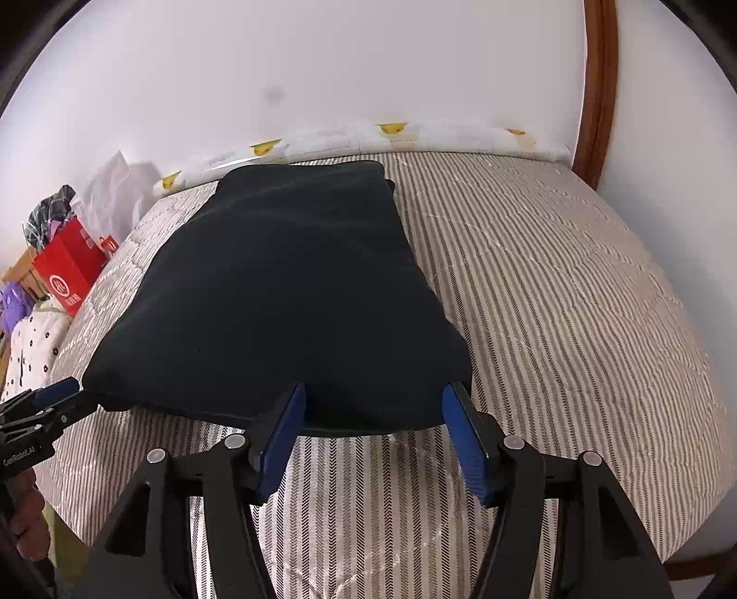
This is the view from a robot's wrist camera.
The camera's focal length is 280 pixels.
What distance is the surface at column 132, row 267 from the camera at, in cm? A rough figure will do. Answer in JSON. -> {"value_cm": 28}
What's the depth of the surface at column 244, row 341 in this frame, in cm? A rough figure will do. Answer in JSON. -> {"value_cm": 13}
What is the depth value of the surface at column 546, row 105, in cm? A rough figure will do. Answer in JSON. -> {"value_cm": 42}
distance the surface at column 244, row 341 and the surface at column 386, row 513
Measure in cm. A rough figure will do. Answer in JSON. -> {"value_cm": 12}
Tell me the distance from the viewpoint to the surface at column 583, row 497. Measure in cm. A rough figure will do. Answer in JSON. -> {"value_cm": 5}
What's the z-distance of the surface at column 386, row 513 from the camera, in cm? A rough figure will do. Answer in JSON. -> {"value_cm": 12}
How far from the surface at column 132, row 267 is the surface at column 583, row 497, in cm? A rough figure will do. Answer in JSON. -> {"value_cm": 46}
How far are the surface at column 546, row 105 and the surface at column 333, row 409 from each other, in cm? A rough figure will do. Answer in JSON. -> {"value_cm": 70}
